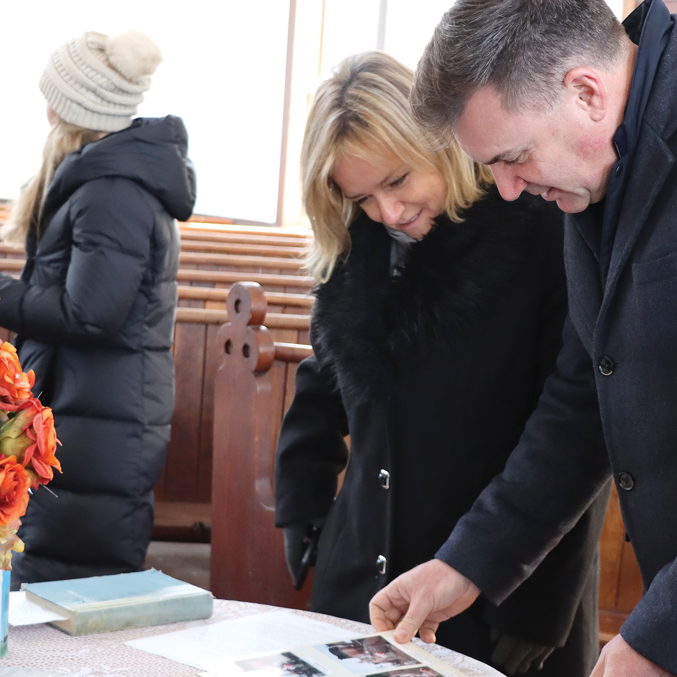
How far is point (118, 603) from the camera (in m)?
1.535
